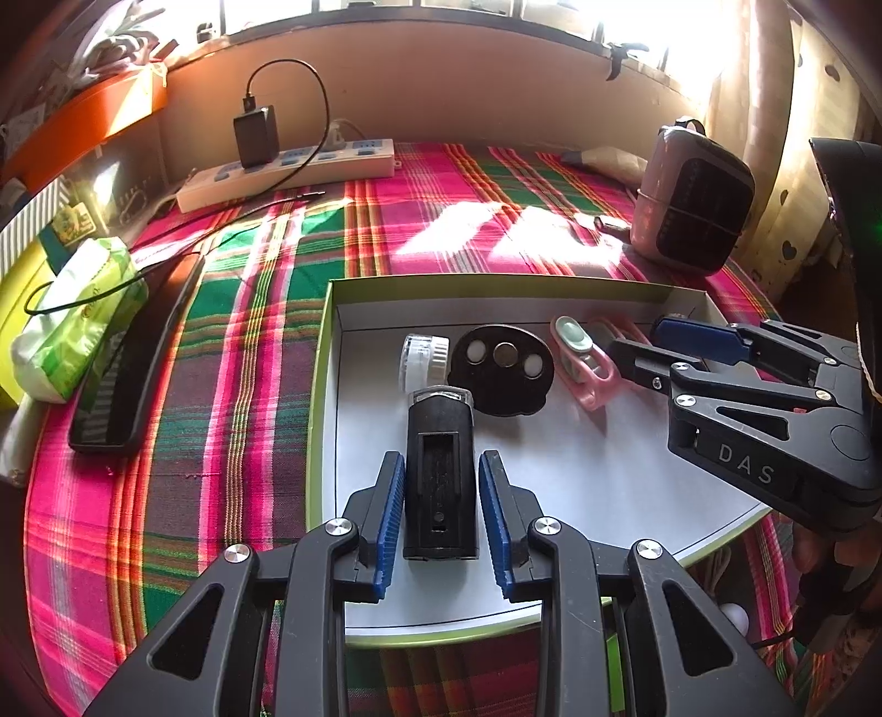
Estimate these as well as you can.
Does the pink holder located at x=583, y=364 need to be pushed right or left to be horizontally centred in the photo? Left
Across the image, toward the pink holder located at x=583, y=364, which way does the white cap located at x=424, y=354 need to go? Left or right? Right
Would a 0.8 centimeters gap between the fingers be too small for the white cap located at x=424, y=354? Yes
